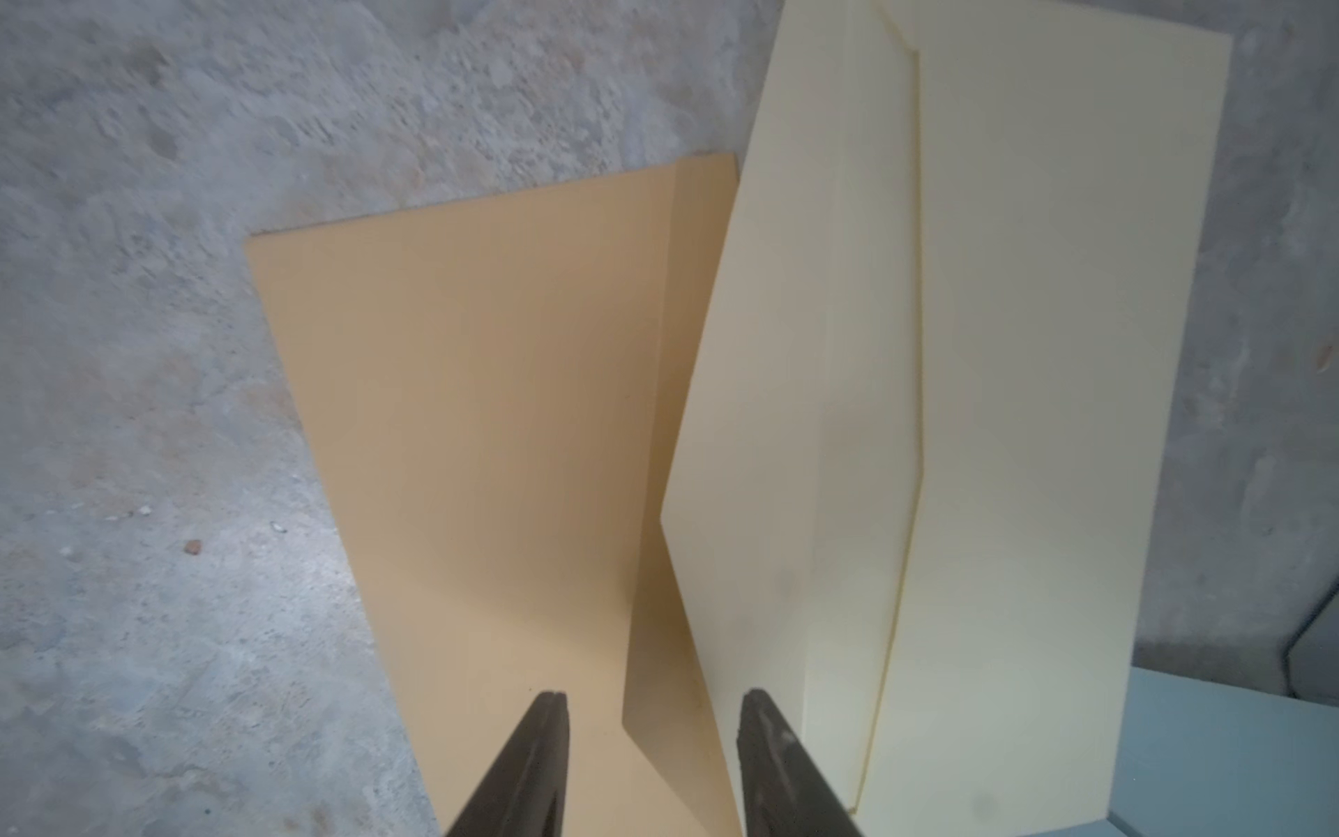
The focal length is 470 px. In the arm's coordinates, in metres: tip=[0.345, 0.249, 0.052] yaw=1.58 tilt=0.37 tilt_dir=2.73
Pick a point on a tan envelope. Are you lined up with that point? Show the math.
Tan envelope: at (464, 406)
Spot straight below the gripper: (631, 621)
Offset right in the image ~ -0.041 m
Offset up in the image ~ 0.055 m
Image right, in the arm's axes = (cos(yaw), sin(yaw)) = (cos(1.58), sin(1.58)) = (-0.009, 1.000)
Image up, in the arm's axes = (-sin(yaw), cos(yaw)) = (-1.000, -0.009)
Move = offset right * image right + offset up * image up = -0.041 * (-0.009, 1.000) + 0.055 * (-1.000, -0.009) = (-0.055, -0.041) m
Goal = tip + move = (0.345, 0.249) + (-0.055, -0.041) = (0.290, 0.208) m
Length of the move = sqrt((-0.055)**2 + (-0.041)**2) = 0.069 m
Lined up (within 0.02 m)? 0.069 >= 0.02, so no
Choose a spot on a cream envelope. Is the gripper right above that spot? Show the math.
Cream envelope: at (1015, 361)
Spot straight below the gripper: (631, 621)
Offset right in the image ~ 0.107 m
Offset up in the image ~ 0.067 m
Image right, in the arm's axes = (cos(yaw), sin(yaw)) = (cos(1.58), sin(1.58)) = (-0.009, 1.000)
Image up, in the arm's axes = (-sin(yaw), cos(yaw)) = (-1.000, -0.009)
Move = offset right * image right + offset up * image up = 0.107 * (-0.009, 1.000) + 0.067 * (-1.000, -0.009) = (-0.068, 0.106) m
Goal = tip + move = (0.345, 0.249) + (-0.068, 0.106) = (0.277, 0.355) m
Length of the move = sqrt((-0.068)**2 + 0.106**2) = 0.126 m
Lined up (within 0.02 m)? 0.126 >= 0.02, so no
